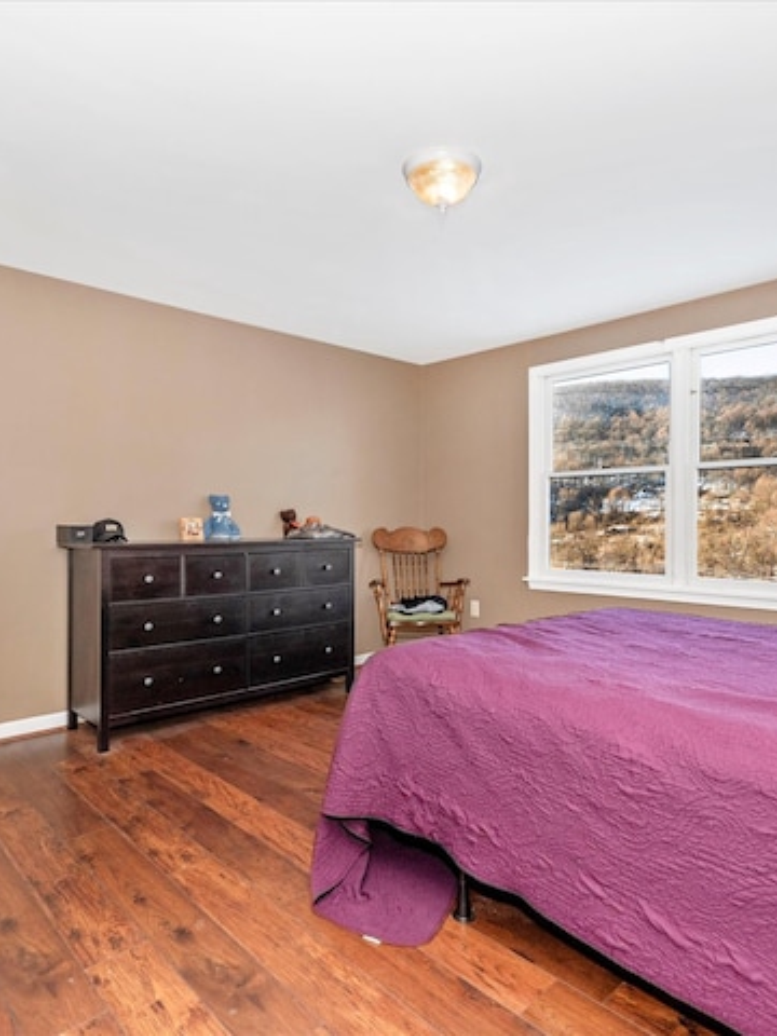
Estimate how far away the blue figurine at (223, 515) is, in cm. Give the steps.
Edges: (221, 494), (221, 541)
True span ≈ 28.1 cm
Span in the image = 541 − 494 = 47 px
Focal length ≈ 650 px
Depth = focal length × true span / span in the image = 650 × 28.1 / 47 = 388.6 cm
